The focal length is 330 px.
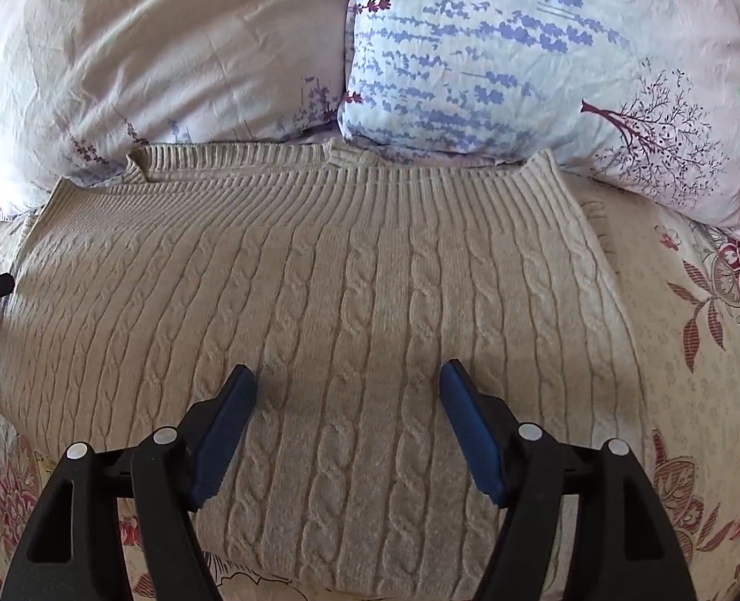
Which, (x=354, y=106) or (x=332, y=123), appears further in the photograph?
(x=332, y=123)

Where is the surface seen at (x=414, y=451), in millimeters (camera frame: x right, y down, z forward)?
(16, 53, 107)

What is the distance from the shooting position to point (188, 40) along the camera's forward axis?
138 mm

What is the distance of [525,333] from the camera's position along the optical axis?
0.412 feet

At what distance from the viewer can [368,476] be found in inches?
4.05

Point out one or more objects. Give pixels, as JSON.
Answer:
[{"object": "cream cable-knit sweater", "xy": [337, 289]}]

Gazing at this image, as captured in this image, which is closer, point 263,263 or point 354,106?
point 263,263

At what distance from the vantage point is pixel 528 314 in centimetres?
13.0

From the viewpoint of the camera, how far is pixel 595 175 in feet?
0.59

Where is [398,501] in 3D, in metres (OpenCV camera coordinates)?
(0.011, 0.069, 0.098)

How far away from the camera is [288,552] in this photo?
88 mm

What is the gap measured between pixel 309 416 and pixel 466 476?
0.06 metres

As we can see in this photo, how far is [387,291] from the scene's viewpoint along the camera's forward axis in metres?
0.14

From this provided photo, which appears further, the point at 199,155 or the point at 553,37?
the point at 199,155

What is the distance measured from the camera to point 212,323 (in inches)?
5.12

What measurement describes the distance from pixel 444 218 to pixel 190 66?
19.2 cm

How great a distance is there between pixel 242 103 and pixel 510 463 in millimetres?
240

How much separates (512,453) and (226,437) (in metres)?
0.08
